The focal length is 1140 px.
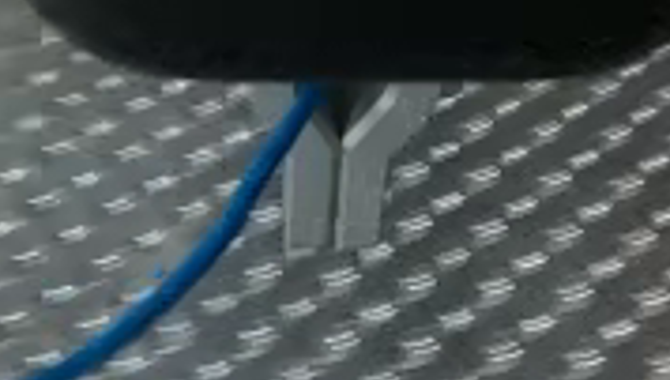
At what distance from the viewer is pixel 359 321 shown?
0.286 meters

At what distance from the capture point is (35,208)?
30.1cm

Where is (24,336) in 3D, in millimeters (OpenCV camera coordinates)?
(-75, 36, 273)

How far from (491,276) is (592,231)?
3.4cm

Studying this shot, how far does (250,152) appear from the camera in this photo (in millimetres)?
322

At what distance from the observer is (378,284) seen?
11.59 inches

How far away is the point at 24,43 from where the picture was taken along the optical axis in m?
0.346

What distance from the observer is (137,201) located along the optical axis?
30.5 cm

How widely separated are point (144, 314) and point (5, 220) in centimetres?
5.2

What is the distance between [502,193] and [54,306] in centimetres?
12.5

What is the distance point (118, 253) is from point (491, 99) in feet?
0.406

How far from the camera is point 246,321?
282 mm

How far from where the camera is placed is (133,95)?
0.333m

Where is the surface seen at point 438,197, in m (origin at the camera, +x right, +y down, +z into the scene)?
(0.028, 0.002, 0.317)

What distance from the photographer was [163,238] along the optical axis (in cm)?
29.7

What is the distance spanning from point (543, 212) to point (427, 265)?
0.129 ft

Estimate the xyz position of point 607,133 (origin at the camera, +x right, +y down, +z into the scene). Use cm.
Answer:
(7.9, -1.7, 34.1)
